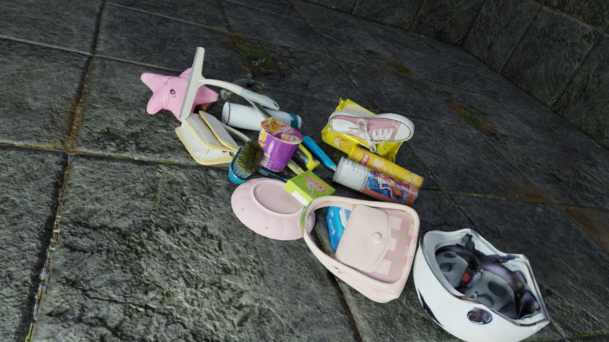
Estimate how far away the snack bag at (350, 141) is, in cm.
131.1
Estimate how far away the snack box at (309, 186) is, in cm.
100.7
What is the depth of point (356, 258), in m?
0.821
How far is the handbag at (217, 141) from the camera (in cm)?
109.5
